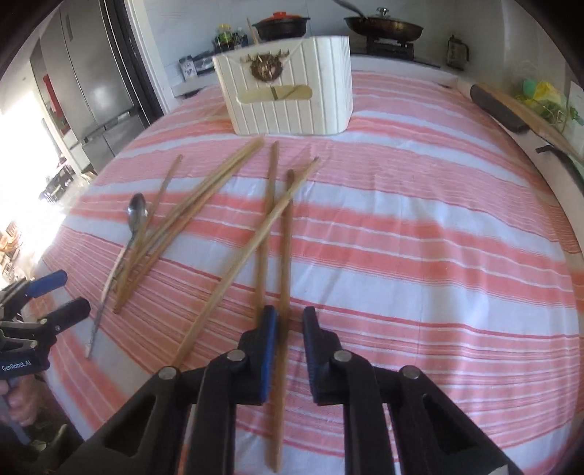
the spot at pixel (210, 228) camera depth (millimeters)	178
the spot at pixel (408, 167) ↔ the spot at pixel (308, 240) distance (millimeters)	135
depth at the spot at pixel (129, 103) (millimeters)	641
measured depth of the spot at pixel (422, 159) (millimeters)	196
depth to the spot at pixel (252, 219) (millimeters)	178
